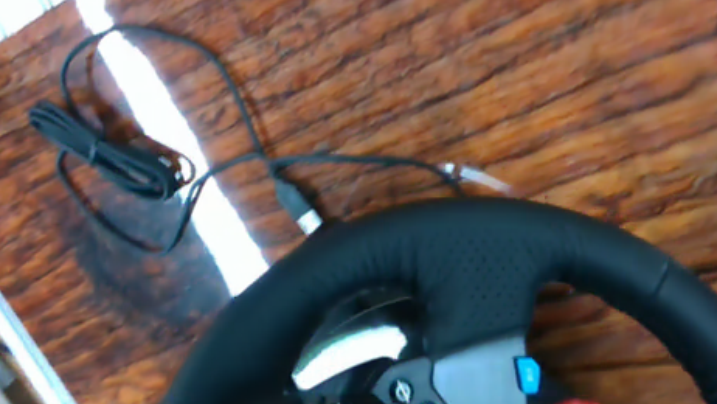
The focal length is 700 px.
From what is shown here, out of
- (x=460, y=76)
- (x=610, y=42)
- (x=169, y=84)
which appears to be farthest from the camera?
(x=169, y=84)

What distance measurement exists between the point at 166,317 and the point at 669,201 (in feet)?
1.117

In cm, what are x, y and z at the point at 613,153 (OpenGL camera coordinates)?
(12.7, 2.4, -35.7)

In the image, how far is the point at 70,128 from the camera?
0.436 meters

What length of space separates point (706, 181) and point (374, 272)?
179 mm

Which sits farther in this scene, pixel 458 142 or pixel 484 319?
pixel 458 142

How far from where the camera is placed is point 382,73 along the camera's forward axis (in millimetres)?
379

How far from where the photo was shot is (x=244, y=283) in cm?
46.8

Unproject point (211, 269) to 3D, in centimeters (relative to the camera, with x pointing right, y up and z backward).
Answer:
(-10.0, -4.6, -47.2)

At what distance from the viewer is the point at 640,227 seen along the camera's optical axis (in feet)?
1.205

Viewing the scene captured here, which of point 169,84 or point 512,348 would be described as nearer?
point 512,348

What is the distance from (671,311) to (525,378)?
64 mm

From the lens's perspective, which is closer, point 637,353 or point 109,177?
point 637,353

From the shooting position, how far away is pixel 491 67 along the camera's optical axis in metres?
0.360

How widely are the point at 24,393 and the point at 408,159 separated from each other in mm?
2079

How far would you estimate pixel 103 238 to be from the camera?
19.41 inches

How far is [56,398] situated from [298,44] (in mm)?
395

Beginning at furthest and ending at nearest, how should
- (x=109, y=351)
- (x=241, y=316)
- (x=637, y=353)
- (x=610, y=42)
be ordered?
(x=109, y=351) > (x=637, y=353) > (x=610, y=42) > (x=241, y=316)

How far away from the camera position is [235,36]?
1.305ft

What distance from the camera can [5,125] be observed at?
0.481 m

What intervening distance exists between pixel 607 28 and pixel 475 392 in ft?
0.589

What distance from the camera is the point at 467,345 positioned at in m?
0.282

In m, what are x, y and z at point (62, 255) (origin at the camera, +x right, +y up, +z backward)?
(-0.221, -0.040, -0.515)
